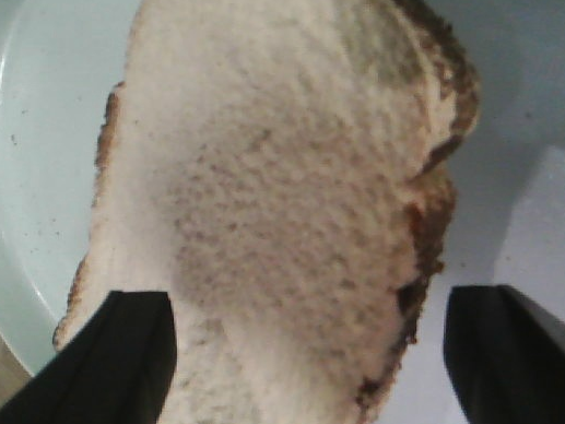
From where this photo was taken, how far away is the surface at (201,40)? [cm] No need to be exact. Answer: Maybe 13 cm.
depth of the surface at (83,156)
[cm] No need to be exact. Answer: 22 cm or so.
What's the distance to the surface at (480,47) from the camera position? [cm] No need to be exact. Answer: Roughly 14 cm from the viewpoint.
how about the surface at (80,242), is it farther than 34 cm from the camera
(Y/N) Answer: N
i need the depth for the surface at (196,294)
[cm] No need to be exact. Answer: Depth: 15 cm.
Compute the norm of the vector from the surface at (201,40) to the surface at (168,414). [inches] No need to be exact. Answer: It comes to 4 in.
